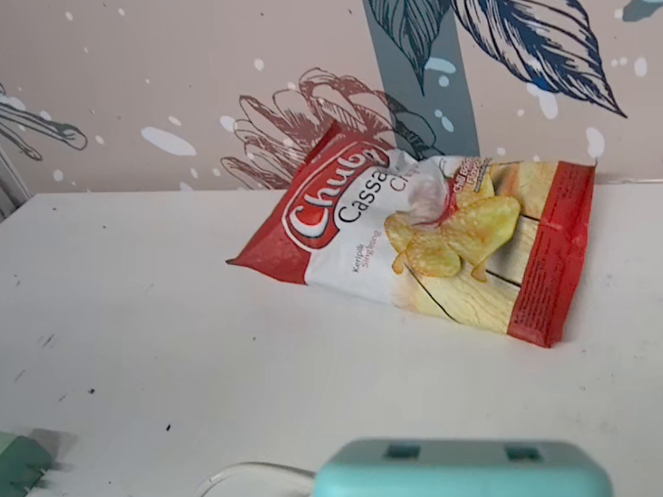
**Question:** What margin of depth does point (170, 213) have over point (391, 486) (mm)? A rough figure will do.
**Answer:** Roughly 634 mm

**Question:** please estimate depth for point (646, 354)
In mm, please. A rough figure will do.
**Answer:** Roughly 363 mm

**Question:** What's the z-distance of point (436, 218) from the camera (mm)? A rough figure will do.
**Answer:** Roughly 488 mm

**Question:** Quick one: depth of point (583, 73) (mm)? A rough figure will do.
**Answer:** Roughly 493 mm

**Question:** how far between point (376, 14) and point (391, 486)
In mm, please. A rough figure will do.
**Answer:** Roughly 525 mm

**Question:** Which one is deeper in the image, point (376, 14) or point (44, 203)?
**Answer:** Point (44, 203)

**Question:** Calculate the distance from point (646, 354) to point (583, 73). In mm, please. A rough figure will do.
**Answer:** Roughly 249 mm

